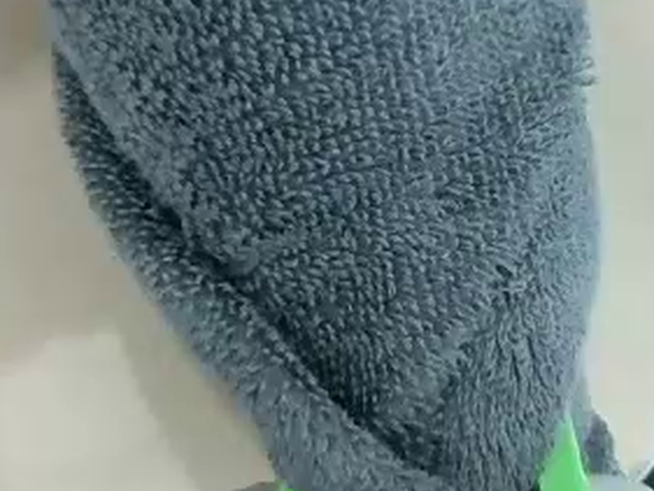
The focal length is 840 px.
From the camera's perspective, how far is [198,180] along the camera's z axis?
98mm

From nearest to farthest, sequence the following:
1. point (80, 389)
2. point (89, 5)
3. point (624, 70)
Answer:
point (89, 5) < point (80, 389) < point (624, 70)

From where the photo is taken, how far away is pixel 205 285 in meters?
0.104

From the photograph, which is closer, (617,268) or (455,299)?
(455,299)

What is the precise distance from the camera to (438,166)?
0.325 feet

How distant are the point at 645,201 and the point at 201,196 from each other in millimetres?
214

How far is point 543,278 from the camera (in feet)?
0.355

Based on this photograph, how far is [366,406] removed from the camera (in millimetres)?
105

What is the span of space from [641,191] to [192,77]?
0.216 m

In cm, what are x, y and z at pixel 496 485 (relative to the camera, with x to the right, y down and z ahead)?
(2.2, 3.2, 10.9)

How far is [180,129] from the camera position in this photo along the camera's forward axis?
3.76 inches

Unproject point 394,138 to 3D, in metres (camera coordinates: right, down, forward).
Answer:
(0.008, -0.012, 0.097)

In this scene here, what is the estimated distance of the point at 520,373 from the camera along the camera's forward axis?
108 millimetres

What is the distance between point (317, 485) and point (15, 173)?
0.109 metres

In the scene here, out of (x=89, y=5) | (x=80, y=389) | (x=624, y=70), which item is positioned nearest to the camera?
(x=89, y=5)

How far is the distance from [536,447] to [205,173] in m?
0.057

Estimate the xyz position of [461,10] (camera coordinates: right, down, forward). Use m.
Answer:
(0.016, -0.028, 0.097)

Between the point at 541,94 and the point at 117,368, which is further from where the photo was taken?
the point at 117,368

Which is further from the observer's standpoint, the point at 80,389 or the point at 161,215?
the point at 80,389

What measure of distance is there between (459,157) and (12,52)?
11.7 centimetres

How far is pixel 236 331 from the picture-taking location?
0.343ft

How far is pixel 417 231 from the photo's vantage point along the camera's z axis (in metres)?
0.100

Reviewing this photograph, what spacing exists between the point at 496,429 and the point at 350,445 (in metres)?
0.020
